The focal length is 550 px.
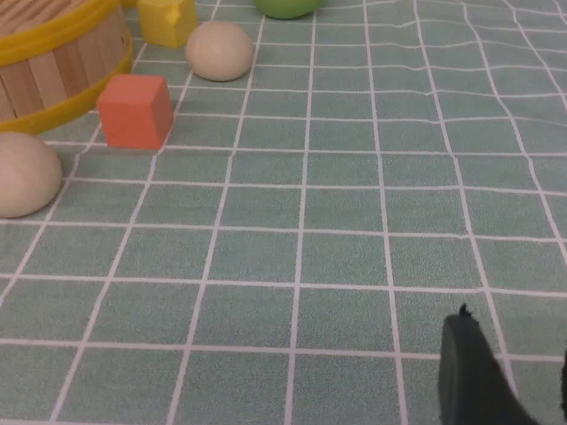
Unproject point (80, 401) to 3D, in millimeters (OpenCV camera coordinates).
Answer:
(-89, 84, 244)

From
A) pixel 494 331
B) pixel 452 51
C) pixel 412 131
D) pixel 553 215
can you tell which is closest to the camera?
pixel 494 331

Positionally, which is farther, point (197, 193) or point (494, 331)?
point (197, 193)

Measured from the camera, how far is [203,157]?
0.380 meters

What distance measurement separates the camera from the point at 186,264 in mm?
304

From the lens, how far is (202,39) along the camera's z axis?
1.454ft

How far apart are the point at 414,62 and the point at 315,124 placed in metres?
0.132

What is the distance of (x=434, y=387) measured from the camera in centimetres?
24.3

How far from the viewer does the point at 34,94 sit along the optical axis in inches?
15.00

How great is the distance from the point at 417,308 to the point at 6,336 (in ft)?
0.668

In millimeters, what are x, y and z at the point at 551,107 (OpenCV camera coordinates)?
(204, -80, 417)

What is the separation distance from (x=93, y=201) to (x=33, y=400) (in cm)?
13.4

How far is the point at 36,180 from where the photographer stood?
32.5cm

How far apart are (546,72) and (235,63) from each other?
25.9 cm

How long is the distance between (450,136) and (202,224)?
189mm

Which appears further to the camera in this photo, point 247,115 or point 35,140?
point 247,115

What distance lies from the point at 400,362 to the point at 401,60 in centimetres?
31.0

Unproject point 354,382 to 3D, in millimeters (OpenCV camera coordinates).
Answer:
(32, 77, 247)

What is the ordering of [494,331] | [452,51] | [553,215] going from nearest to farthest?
1. [494,331]
2. [553,215]
3. [452,51]

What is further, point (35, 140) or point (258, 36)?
point (258, 36)

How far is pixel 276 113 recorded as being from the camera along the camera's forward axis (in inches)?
16.54

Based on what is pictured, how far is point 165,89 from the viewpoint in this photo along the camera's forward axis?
0.391 metres

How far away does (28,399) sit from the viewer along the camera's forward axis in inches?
9.68
